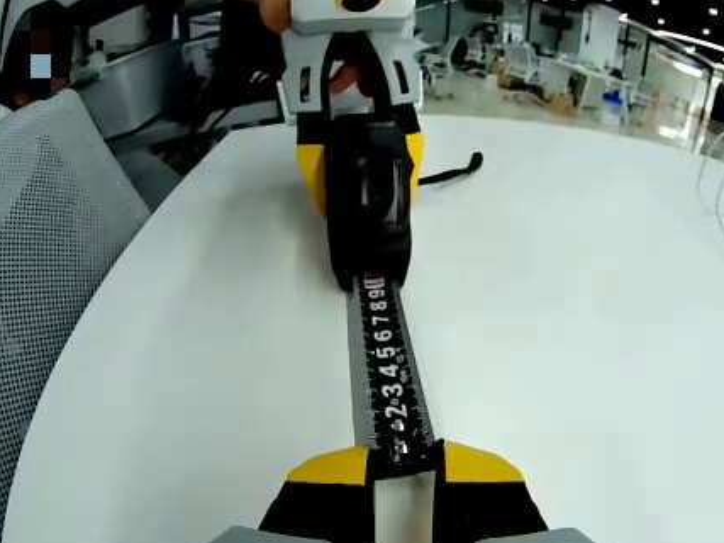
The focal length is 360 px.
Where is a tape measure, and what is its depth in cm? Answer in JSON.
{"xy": [399, 425], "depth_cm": 11.9}
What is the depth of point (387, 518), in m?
0.105
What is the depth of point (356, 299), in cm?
17.3
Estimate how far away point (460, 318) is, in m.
0.187
